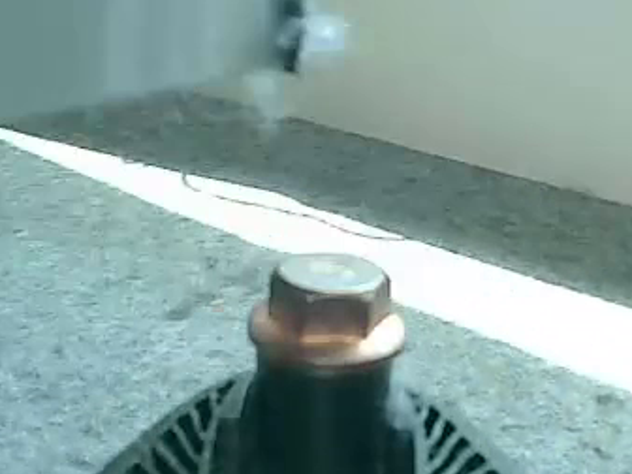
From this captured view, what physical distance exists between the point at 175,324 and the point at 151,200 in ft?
0.429

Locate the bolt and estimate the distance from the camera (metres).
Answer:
(328, 307), 0.106 metres

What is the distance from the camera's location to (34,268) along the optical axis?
432 mm

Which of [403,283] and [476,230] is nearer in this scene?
[403,283]

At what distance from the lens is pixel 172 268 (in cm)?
42.9

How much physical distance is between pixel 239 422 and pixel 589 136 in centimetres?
41.4

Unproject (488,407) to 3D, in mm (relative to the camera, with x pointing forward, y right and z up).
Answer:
(330, 68, -67)

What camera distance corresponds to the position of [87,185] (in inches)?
20.30

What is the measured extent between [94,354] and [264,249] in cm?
11.0

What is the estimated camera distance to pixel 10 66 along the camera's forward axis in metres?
0.102

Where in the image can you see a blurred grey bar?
(25, 14)

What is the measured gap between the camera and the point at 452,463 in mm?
105

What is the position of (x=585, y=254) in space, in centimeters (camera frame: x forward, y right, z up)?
(43.2, 14.0, -0.9)

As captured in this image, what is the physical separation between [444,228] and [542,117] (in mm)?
97

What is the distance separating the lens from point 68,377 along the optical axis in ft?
1.164

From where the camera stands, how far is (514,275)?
16.35 inches

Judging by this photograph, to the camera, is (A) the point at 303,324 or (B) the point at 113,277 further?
(B) the point at 113,277

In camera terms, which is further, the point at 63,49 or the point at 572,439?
the point at 572,439

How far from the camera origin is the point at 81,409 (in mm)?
336
